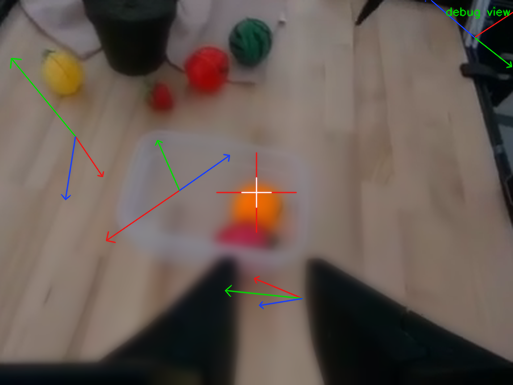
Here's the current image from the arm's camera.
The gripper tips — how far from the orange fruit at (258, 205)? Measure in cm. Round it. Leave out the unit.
34
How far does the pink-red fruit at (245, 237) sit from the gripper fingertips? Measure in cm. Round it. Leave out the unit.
31
